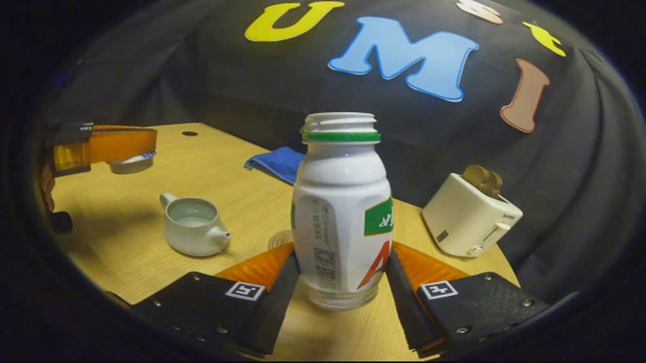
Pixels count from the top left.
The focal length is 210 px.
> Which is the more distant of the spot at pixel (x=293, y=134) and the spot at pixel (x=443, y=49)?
the spot at pixel (x=293, y=134)
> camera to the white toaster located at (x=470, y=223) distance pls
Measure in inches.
around 11 inches
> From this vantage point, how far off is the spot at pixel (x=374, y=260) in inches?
around 4 inches
